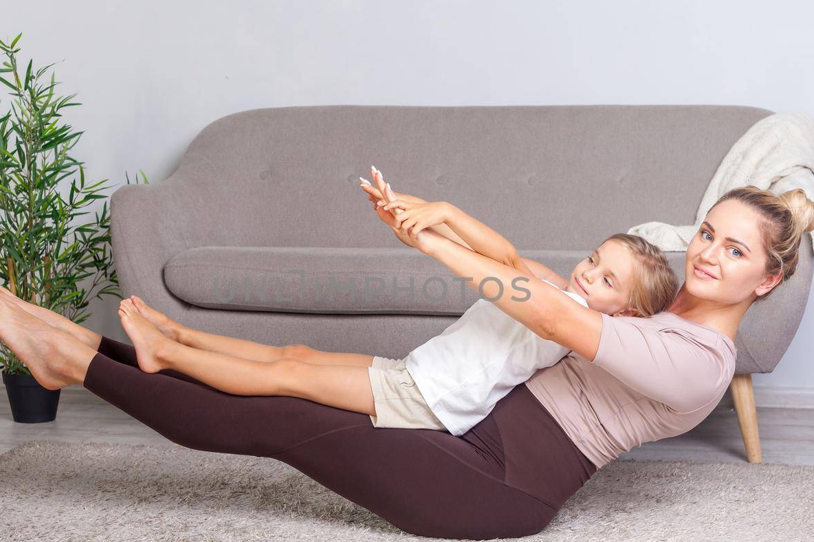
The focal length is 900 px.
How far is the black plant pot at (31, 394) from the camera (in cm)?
267.4
